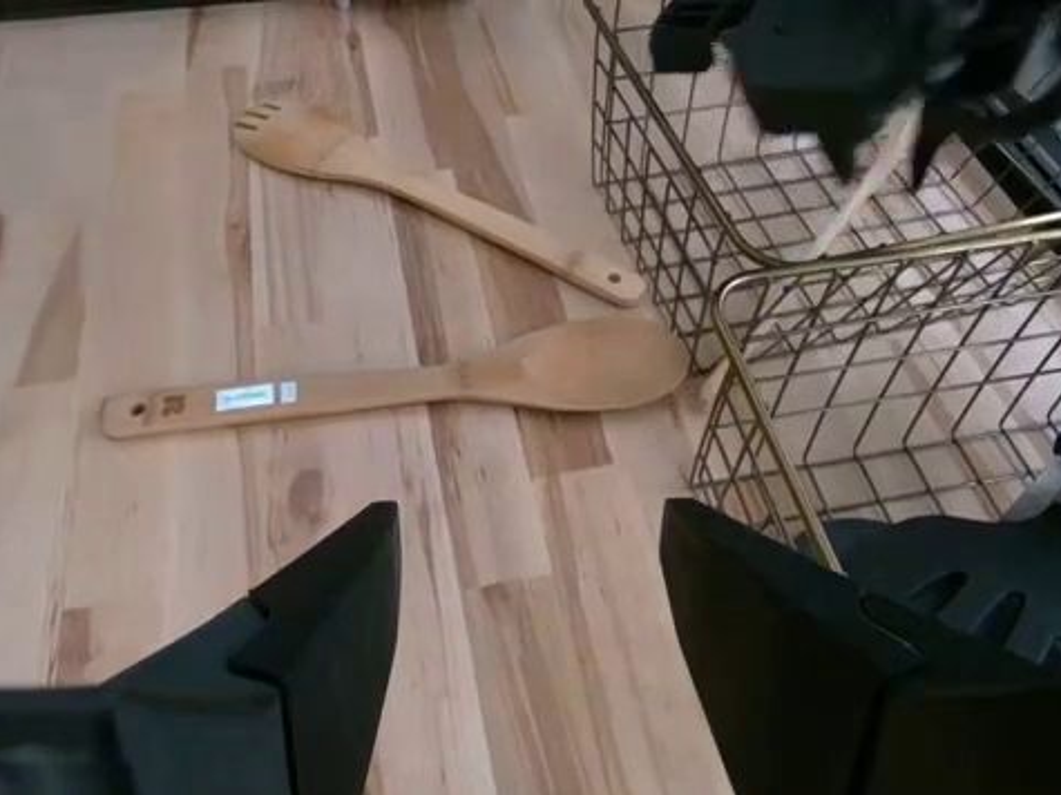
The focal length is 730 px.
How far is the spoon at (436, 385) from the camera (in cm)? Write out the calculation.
Real span ≈ 31.0 cm
Edge pixels: (103, 427), (685, 354)
Span in the image = √((685 - 103)² + (427 - 354)²) = 587 px
Distance = focal length × real span / span in the image = 730 × 31.0 / 587 = 38.6 cm
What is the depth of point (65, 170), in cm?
46.7
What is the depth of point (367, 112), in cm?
50.9
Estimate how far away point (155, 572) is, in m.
0.328
